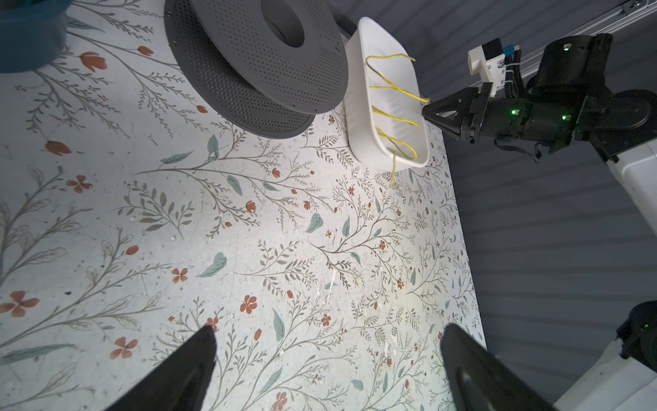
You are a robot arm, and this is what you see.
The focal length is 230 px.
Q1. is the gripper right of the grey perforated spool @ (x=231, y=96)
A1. yes

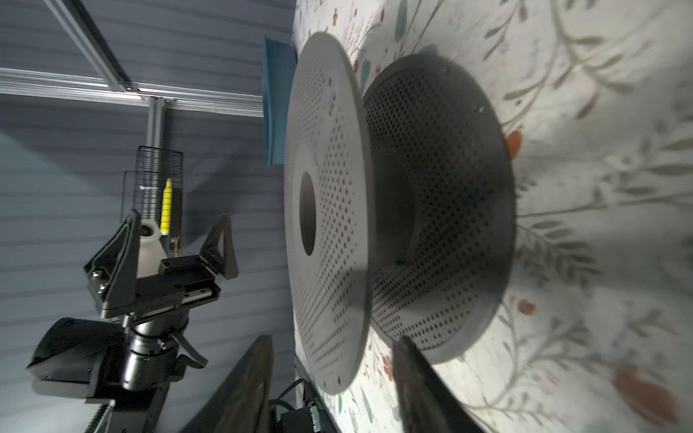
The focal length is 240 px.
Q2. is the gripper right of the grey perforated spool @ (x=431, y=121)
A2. no

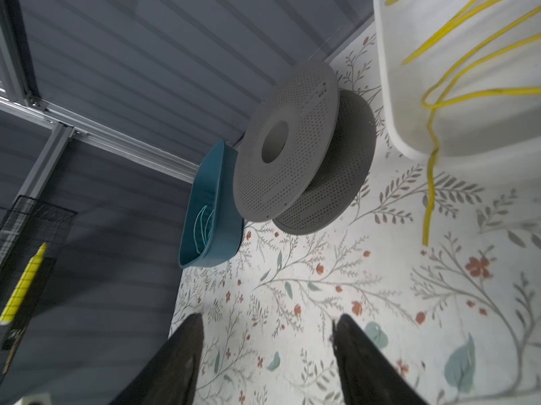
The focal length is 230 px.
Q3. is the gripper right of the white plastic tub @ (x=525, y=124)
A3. no

